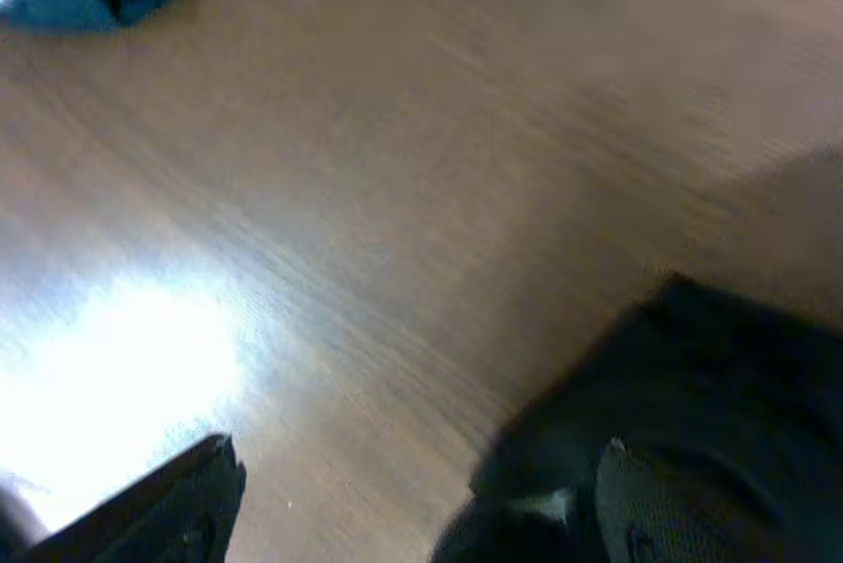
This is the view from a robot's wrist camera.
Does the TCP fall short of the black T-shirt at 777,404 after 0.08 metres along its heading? Yes
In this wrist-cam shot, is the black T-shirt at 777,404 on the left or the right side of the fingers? Right
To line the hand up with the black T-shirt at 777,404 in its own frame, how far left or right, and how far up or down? Right 0.151 metres; down 0.070 metres
